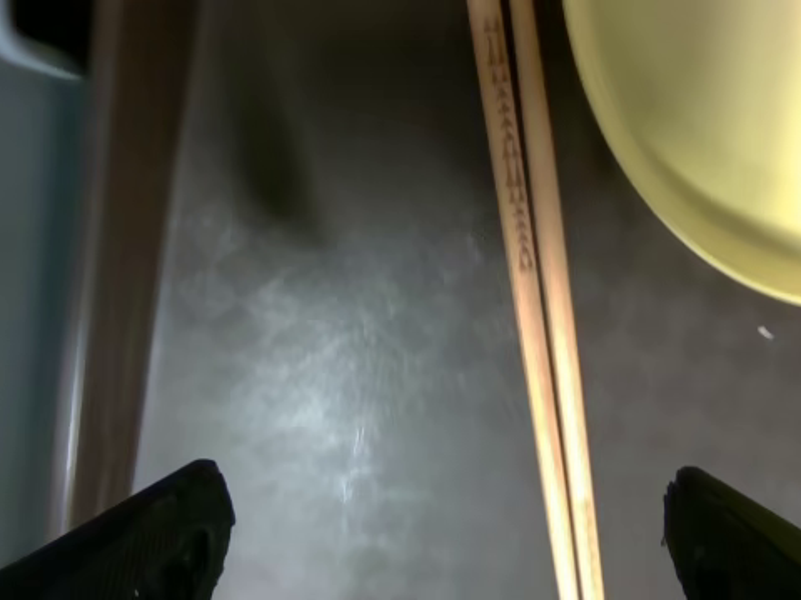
How far are the gripper fingertips from the yellow plate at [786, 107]?
Answer:
13.3 cm
